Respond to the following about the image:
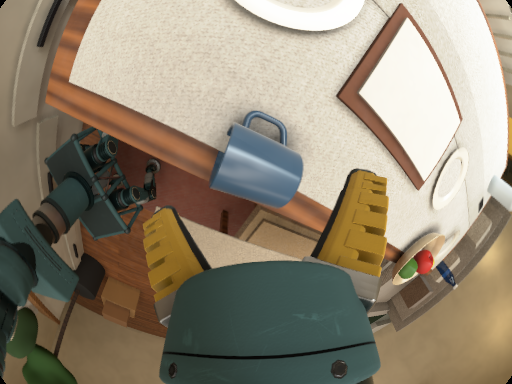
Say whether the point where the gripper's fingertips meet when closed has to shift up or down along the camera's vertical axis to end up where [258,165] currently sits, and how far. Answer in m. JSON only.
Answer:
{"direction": "up", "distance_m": 0.040}

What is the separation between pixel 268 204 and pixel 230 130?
0.114 metres

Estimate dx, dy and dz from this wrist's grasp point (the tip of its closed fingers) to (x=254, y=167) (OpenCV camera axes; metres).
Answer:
(-0.005, -0.037, 0.090)

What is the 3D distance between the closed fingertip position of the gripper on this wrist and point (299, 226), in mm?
690

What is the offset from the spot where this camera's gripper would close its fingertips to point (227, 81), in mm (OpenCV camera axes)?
(-42, -157, 103)

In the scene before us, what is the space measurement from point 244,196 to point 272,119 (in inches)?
4.55

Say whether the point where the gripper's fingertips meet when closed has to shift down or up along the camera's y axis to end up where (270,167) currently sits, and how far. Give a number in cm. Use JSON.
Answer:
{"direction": "up", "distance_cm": 3.8}

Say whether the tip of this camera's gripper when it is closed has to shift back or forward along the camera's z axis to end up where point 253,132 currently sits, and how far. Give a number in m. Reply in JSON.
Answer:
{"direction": "forward", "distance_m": 0.104}

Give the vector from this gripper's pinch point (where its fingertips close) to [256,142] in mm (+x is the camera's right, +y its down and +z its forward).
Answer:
(-3, -67, 94)

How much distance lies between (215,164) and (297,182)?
12.4 centimetres

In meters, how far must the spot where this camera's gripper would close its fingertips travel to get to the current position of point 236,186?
0.105

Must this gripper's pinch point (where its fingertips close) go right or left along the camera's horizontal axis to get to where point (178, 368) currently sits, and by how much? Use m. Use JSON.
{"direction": "left", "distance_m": 0.021}

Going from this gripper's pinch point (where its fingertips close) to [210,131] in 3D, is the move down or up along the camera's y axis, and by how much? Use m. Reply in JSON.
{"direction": "up", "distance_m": 0.097}

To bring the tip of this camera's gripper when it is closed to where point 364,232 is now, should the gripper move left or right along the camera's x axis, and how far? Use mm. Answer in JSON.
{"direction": "right", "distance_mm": 37}

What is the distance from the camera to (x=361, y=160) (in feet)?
1.000

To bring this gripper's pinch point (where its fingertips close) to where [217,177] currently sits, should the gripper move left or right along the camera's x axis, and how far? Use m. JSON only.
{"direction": "left", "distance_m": 0.046}

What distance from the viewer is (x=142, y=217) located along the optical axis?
1270 mm

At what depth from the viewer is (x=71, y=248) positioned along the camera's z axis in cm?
109.4

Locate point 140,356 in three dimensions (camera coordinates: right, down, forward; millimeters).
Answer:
(-2442, 3477, 2391)

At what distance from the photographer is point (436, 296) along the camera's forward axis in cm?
114.4
